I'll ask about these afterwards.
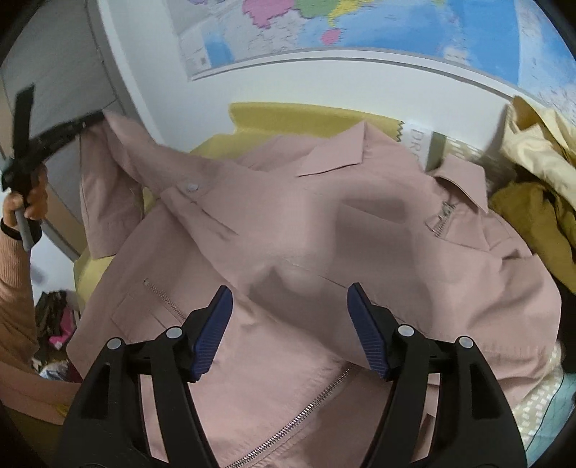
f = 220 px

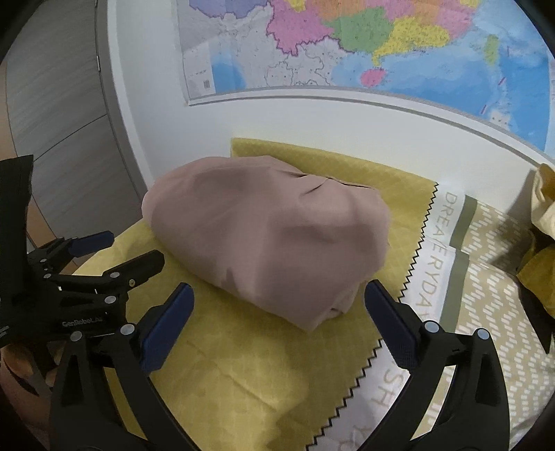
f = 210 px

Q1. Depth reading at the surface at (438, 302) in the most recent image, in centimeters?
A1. 16.1 centimeters

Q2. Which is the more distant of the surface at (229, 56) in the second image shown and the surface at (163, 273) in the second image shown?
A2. the surface at (229, 56) in the second image shown

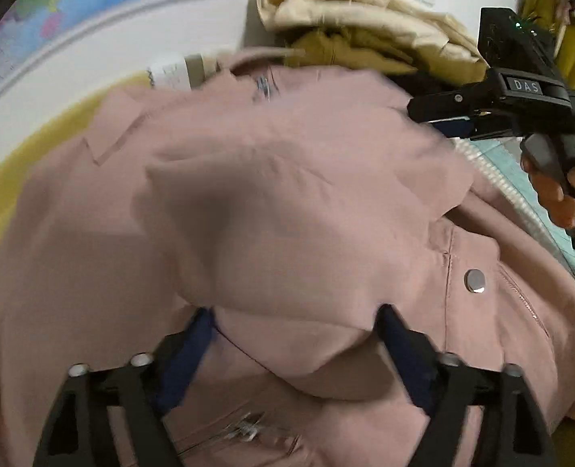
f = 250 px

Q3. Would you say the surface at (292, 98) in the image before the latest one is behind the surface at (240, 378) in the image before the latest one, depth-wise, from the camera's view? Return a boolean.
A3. true

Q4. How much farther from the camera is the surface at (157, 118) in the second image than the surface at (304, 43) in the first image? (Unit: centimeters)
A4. 43.5 centimeters

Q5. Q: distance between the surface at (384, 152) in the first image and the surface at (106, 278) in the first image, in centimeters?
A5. 38.6 centimeters

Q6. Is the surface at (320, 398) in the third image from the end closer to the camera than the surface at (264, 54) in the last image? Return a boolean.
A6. true

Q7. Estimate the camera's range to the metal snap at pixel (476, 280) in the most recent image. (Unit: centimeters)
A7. 13.6 centimeters

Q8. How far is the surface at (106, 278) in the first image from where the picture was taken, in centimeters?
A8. 20.6 centimeters

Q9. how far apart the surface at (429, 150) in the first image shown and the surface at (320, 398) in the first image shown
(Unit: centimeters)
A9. 32.3 centimeters

